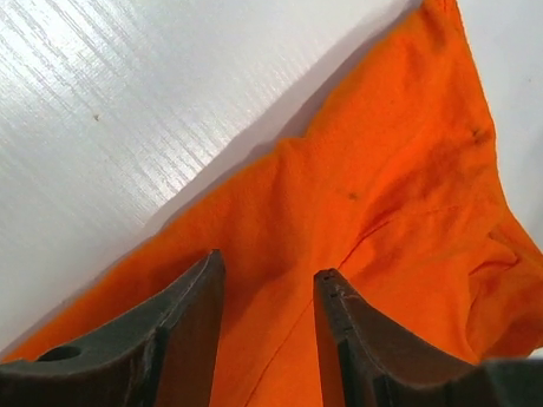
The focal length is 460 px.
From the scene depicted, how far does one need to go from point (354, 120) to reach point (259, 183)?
43 mm

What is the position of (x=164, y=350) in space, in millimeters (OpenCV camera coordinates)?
(-19, 27, 83)

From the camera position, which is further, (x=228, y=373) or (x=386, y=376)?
(x=228, y=373)

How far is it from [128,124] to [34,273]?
51 millimetres

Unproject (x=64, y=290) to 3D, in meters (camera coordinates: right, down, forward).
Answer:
(-0.062, 0.026, 0.138)

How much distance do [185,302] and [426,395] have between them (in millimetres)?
73

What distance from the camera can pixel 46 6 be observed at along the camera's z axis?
125 millimetres

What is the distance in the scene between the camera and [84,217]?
0.453ft

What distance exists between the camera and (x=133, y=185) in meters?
0.144

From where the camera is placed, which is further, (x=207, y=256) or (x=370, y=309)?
(x=207, y=256)

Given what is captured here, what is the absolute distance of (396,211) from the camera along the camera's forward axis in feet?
0.607

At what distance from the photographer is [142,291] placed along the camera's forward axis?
0.142 meters

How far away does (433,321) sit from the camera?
20.7cm

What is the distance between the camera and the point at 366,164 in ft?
0.569

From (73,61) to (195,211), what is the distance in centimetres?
5.5

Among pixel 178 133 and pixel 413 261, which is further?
pixel 413 261

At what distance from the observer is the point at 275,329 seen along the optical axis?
163 mm
